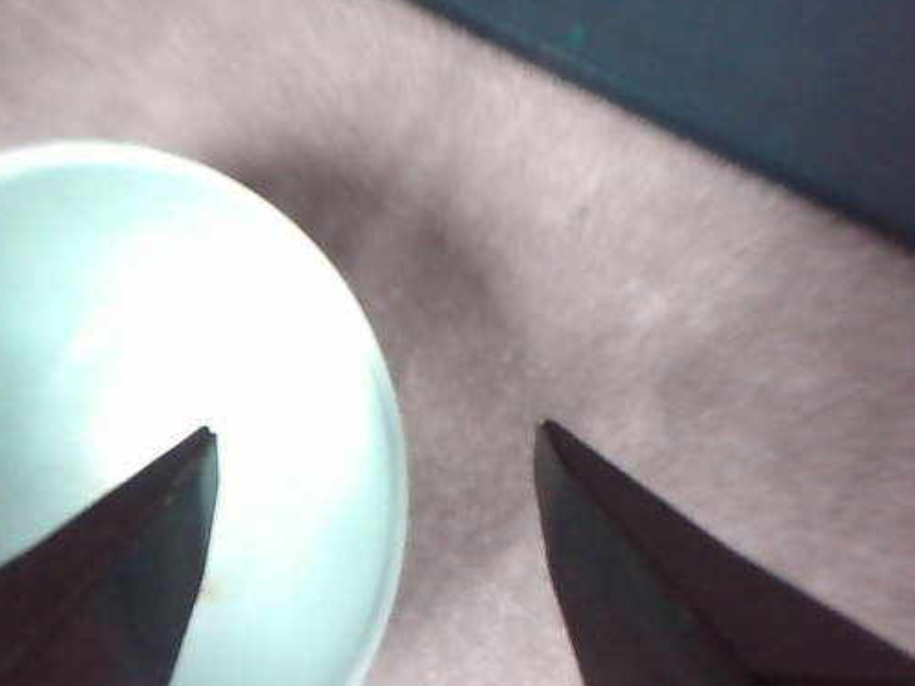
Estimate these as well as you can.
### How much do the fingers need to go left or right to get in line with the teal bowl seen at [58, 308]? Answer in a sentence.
Lining my fingers up with the teal bowl seen at [58, 308] takes a sideways move of 73 millimeters to the left.

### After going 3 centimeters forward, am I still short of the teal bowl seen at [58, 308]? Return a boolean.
true

